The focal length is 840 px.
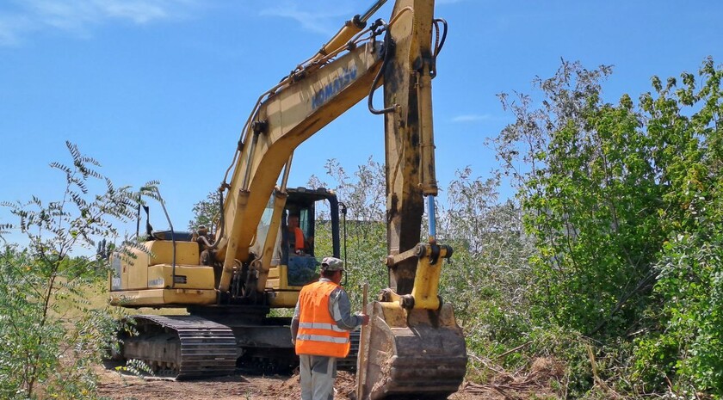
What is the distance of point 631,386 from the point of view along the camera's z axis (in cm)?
911

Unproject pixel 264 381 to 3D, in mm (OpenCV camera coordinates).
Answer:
(-1379, 2586, 11953)

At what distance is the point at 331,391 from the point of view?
23.7 ft

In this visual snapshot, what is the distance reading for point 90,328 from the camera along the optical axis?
7.01 meters

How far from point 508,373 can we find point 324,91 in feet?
13.5

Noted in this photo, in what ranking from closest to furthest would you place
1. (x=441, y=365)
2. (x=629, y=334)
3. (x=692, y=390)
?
(x=441, y=365)
(x=692, y=390)
(x=629, y=334)

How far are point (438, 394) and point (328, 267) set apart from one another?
1434 millimetres

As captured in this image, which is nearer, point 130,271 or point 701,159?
point 701,159

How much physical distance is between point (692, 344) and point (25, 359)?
19.8ft

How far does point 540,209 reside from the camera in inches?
438

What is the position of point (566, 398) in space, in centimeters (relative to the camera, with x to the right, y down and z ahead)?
(233, 225, 952)

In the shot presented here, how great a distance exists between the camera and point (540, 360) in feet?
33.2

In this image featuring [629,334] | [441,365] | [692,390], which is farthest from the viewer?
[629,334]

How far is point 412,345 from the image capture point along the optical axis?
273 inches

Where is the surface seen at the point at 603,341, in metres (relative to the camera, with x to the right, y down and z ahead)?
(2.94, 1.71, 10.18)

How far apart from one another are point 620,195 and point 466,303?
4213 mm

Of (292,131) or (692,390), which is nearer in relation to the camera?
(692,390)

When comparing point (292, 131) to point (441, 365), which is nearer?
point (441, 365)

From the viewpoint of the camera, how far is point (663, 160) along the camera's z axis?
1066 centimetres

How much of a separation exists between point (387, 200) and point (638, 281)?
14.1 ft

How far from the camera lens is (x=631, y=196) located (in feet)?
34.9

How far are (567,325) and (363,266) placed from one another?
7.10 metres

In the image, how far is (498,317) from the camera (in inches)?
456
